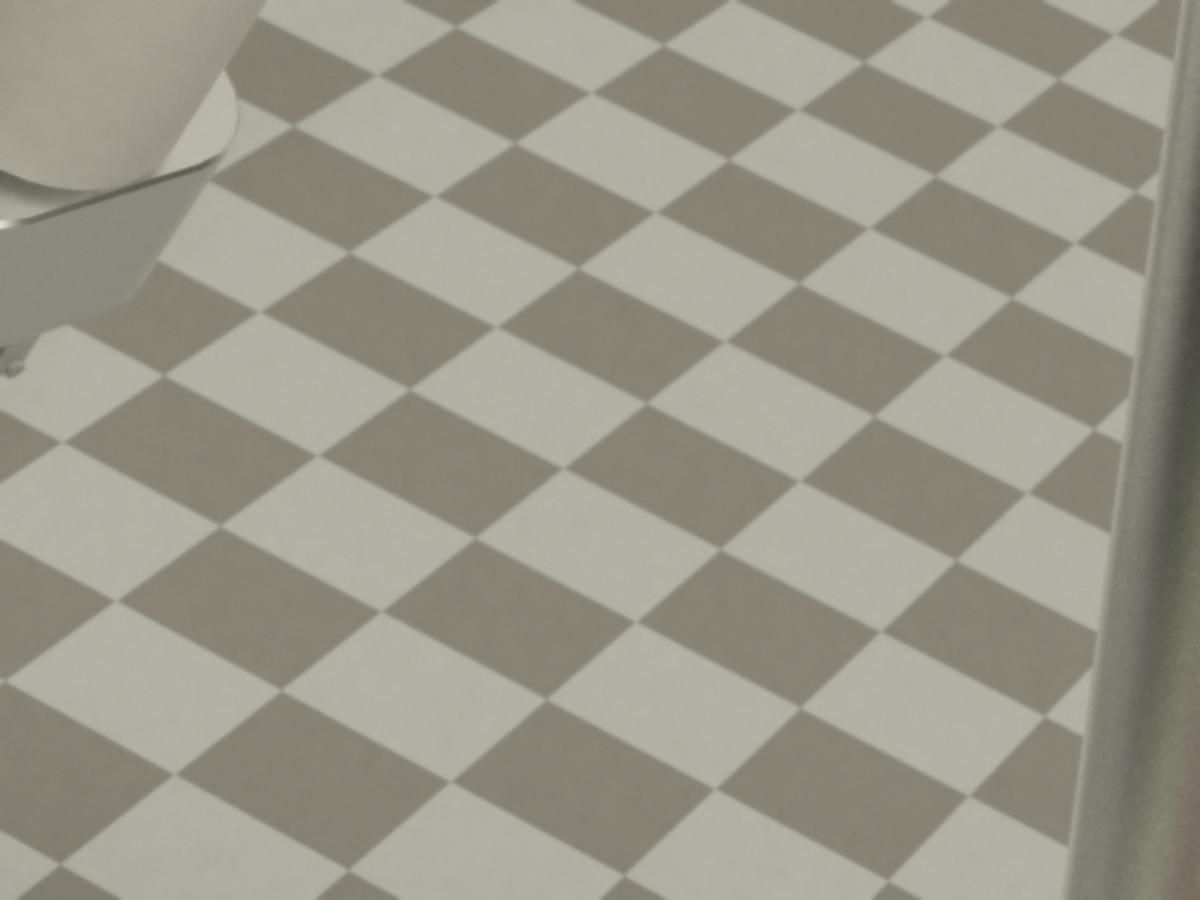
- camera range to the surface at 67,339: 1.32 meters
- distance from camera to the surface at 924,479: 1.37 meters
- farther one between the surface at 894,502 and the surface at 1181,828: the surface at 894,502
